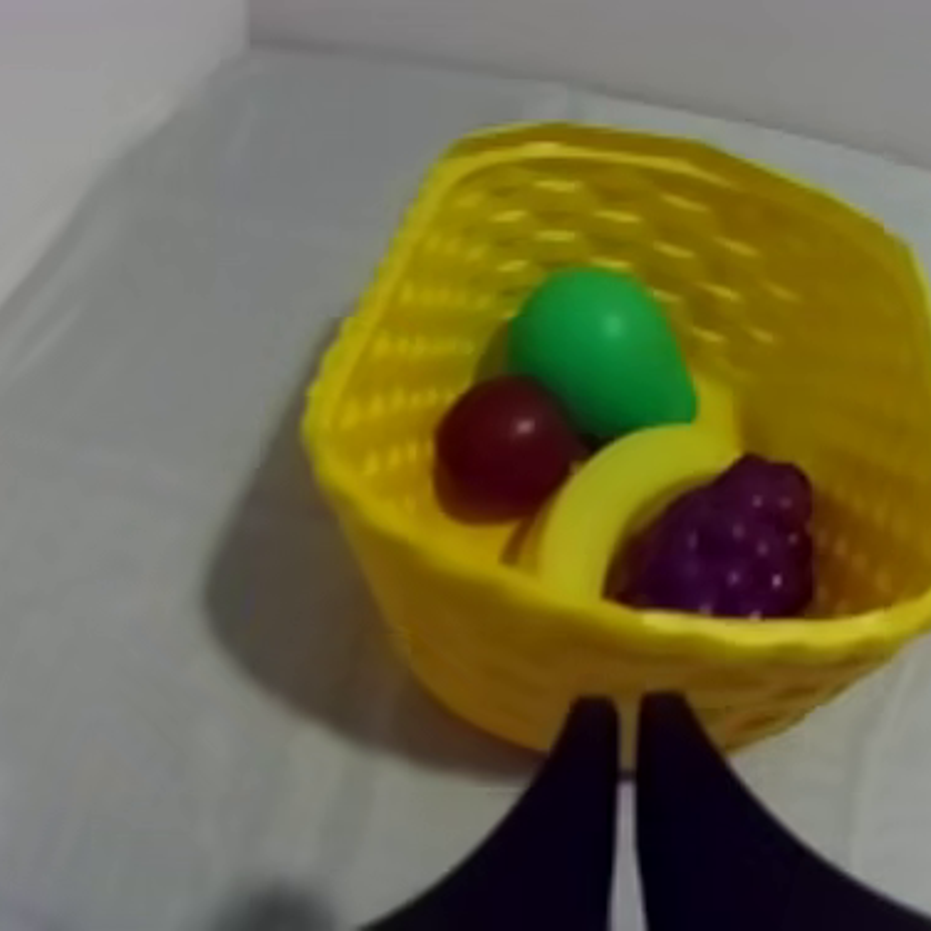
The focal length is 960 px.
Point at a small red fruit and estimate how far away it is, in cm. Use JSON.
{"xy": [501, 441], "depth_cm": 33.5}
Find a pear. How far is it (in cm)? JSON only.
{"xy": [600, 347], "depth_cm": 35.7}
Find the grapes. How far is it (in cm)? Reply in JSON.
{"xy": [729, 543], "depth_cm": 28.7}
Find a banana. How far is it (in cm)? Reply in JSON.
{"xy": [605, 496], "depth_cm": 33.5}
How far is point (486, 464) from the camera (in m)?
0.336
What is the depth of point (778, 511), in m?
0.300
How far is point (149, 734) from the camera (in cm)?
27.3
